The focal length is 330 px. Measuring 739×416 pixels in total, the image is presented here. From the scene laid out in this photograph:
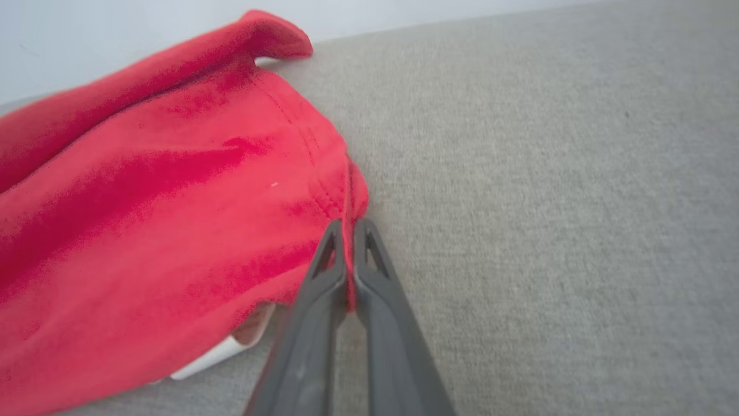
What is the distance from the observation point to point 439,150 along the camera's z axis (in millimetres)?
162

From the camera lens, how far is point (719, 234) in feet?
0.38

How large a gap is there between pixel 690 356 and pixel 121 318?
0.635 ft

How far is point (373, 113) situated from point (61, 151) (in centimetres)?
17.5

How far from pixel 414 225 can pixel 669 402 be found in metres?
0.09

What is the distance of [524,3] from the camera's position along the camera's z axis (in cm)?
39.7

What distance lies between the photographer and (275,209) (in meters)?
0.14

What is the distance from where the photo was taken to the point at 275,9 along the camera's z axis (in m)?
0.43

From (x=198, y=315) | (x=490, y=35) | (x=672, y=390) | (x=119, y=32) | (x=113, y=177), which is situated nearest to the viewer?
(x=672, y=390)

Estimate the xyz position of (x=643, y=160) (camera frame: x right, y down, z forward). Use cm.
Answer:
(11.7, -2.0, 14.0)

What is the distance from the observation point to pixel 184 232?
14.8cm

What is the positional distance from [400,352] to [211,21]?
0.54 metres

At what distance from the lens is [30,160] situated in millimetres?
164

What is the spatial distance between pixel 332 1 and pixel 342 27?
3.5 centimetres

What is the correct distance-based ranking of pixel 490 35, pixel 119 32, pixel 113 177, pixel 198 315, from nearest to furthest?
pixel 198 315 < pixel 113 177 < pixel 490 35 < pixel 119 32

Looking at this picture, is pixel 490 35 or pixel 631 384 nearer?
pixel 631 384

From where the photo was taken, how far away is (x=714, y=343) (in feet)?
0.32

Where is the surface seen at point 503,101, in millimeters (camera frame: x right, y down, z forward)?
(73, -59, 180)

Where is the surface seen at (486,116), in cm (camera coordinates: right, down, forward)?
(6.2, -4.8, 17.3)

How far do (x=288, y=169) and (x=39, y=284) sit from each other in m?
0.12

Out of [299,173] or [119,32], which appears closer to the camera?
[299,173]

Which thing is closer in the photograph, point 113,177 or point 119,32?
point 113,177

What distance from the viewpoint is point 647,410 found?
0.09 meters
